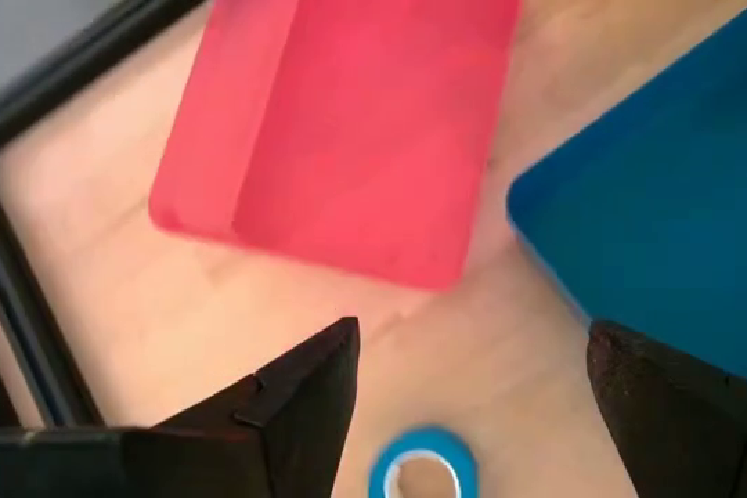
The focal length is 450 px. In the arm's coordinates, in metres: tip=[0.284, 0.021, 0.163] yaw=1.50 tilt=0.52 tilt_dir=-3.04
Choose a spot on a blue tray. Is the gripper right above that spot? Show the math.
Blue tray: pixel (690, 212)
Where the gripper would land: (473, 328)
Offset right in the image ≈ 0.135 m
Offset up in the image ≈ 0.070 m
Image right, in the arm's axes = (cos(yaw), sin(yaw)) = (cos(1.50), sin(1.50)) = (0.071, 0.997)
Image up, in the arm's axes = (-sin(yaw), cos(yaw)) = (-0.997, 0.071)
Move = offset right · image right + offset up · image up = 0.135 · (0.071, 0.997) + 0.070 · (-0.997, 0.071) = (-0.060, 0.140) m
New position = tip + move = (0.284, 0.021) + (-0.060, 0.140) = (0.224, 0.161) m
Length of the move = √((-0.060)² + 0.140²) = 0.152 m
Lined up (within 0.02 m)? 0.152 ≥ 0.02, so no
